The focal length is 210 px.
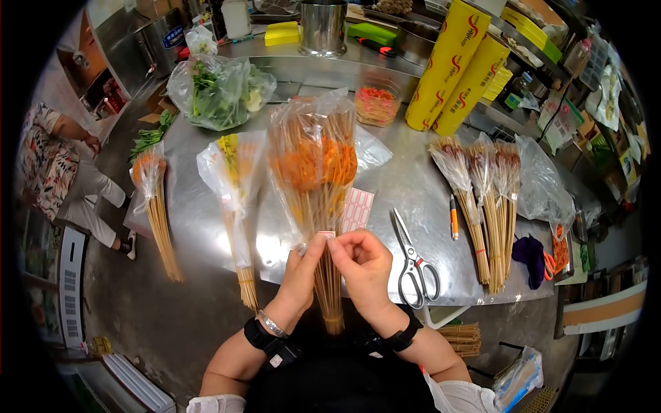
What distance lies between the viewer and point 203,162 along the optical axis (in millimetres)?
423

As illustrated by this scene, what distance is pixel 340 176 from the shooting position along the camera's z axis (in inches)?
9.36

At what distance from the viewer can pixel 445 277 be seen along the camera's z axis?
0.412 m

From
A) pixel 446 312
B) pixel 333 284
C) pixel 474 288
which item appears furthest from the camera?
pixel 446 312

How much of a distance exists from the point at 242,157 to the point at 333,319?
38.7cm

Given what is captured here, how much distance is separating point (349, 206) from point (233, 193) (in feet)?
0.817

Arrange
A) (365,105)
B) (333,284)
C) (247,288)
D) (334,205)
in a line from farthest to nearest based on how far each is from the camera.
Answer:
(365,105) > (247,288) > (333,284) > (334,205)

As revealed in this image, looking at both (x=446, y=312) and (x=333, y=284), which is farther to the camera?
(x=446, y=312)

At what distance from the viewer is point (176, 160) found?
18.77 inches

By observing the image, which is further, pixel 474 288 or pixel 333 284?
pixel 474 288

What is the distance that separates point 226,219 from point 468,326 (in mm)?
950

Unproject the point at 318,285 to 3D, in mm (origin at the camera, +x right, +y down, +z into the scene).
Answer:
(-25, 120, 316)

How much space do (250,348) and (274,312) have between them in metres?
0.076

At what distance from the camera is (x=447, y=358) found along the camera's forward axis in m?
0.233

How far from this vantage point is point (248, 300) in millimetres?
338

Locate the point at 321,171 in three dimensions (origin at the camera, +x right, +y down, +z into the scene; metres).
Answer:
(-0.014, -0.040, 0.226)

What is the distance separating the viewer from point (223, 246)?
0.400 metres

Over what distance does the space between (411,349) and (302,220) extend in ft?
0.818

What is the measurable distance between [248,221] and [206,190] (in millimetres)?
174

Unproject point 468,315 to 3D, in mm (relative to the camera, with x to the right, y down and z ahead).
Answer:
(813, 644, 968)

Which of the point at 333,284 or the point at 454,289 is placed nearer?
the point at 333,284

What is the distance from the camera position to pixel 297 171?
23.1 cm

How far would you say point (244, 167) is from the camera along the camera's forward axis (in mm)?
422
